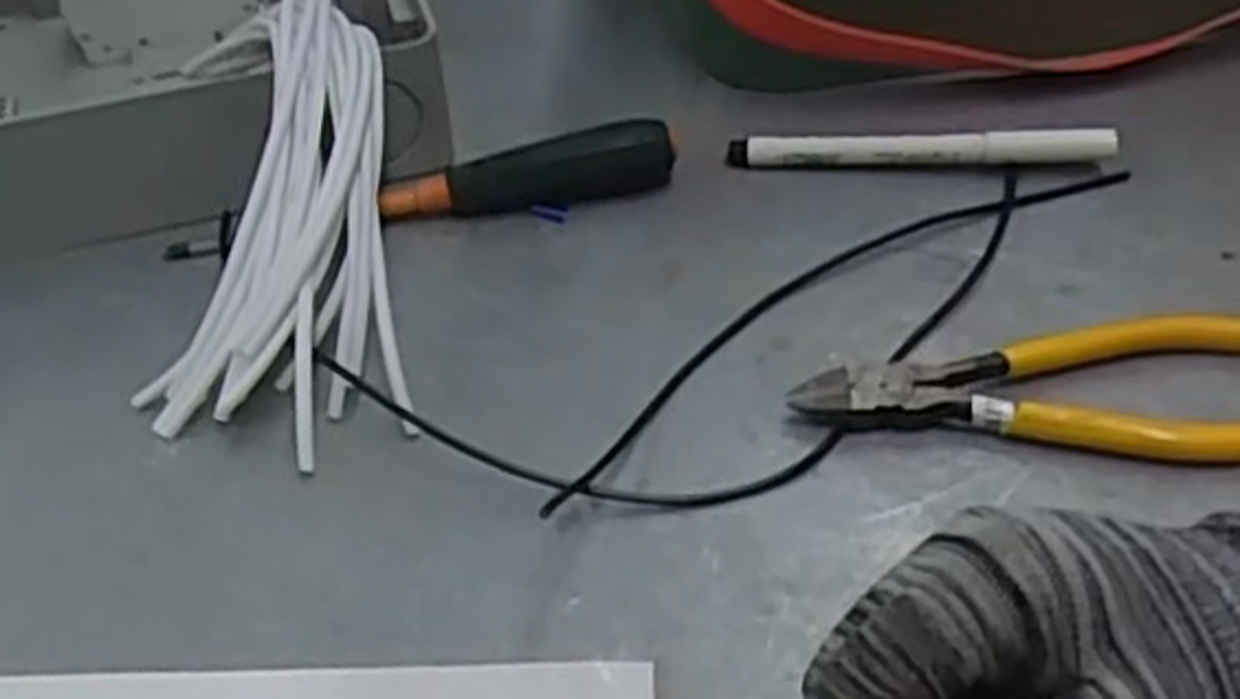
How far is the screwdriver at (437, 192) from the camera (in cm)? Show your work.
Opposite edges: (167, 251), (674, 147)
Actual span parallel to the image plane ≈ 19.5 cm
Apparent span = sqrt((674 - 167)^2 + (251 - 147)^2) = 518 px
Focal length ≈ 1280 px
Distance = focal length * actual span / apparent span = 1280 * 19.5 / 518 = 48.2 cm
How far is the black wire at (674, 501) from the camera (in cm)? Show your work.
Opposite edges: (346, 379), (1128, 175)
Actual span parallel to the image plane ≈ 26.5 cm
Apparent span = sqrt((1128 - 346)^2 + (379 - 175)^2) = 808 px
Distance = focal length * actual span / apparent span = 1280 * 26.5 / 808 = 42.0 cm
